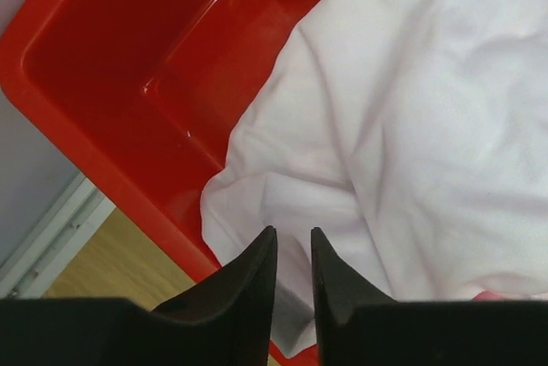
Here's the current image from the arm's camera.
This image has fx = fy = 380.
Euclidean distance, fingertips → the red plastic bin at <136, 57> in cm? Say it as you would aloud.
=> thirteen centimetres
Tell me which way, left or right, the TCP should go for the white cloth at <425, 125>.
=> right
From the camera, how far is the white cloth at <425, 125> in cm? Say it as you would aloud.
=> sixteen centimetres
